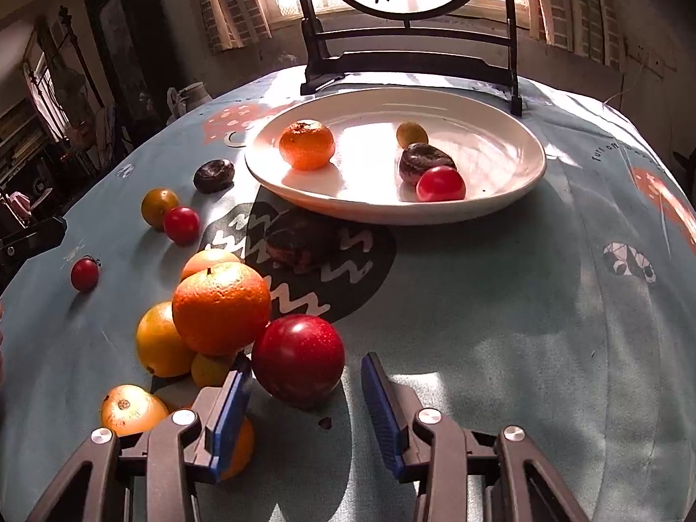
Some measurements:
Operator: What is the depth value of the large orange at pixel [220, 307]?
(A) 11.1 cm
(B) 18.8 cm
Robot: A
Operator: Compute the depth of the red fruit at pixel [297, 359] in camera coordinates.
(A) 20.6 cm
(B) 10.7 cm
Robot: B
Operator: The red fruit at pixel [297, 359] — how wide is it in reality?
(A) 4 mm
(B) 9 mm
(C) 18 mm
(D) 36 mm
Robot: D
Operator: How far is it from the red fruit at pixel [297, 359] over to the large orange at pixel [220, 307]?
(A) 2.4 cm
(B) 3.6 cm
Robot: B
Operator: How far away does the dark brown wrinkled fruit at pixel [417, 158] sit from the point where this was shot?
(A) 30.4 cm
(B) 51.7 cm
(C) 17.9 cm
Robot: C
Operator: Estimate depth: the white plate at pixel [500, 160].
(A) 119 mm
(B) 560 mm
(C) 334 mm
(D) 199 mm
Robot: D
